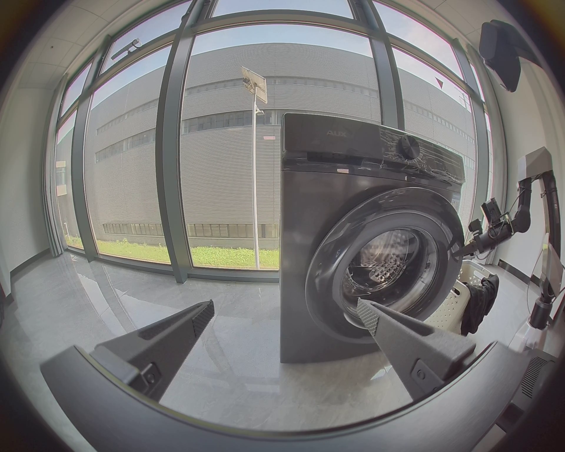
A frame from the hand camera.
(1) ok so the spot at <342, 134> and the spot at <179, 108>, which one is further away from the camera in this shot
Answer in a sentence.
Solution: Of the spot at <342, 134> and the spot at <179, 108>, the one with the larger depth is the spot at <179, 108>.
(2) Say the depth of the spot at <239, 321>. (in inches) No need to be exact. Answer in a sentence.
Solution: The distance between the lens and the spot at <239, 321> is 29 inches.
(3) Under 30 inches from the camera, the spot at <270, 161>? Yes or no?
Solution: no
(4) Give an estimate of the distance between the spot at <205, 253> and the spot at <342, 134>. (in inches) No need to be exact. Answer in a sentence.
Solution: Measured in 3D, the distance from the spot at <205, 253> to the spot at <342, 134> is 45 inches.
(5) What's the camera depth reading for the spot at <277, 181> in inches? No need to be exact. Answer in a sentence.
Solution: The distance from the camera to the spot at <277, 181> is 37 inches.
(6) Please give distance of the spot at <277, 181> from the spot at <290, 96>. (in inches) No need to be exact. Answer in a sentence.
Solution: The direct distance between the spot at <277, 181> and the spot at <290, 96> works out to 22 inches.
(7) Let me know the depth of the spot at <290, 96>. (in inches) No need to be exact. Answer in a sentence.
Solution: In this image, the depth of the spot at <290, 96> is roughly 31 inches.
